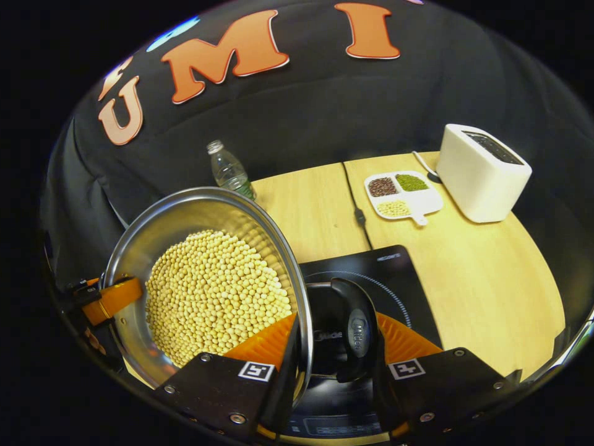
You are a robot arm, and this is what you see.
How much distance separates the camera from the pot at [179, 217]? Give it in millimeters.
Approximately 194 millimeters.
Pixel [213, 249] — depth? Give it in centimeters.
The depth is 20.0 centimeters.
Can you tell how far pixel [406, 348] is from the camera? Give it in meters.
Pixel [406, 348] sits about 0.068 meters away.
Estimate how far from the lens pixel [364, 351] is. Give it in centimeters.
It's 8.1 centimeters away.
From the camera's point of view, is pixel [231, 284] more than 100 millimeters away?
yes
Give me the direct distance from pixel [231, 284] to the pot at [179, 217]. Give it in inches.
roughly 4.0 inches
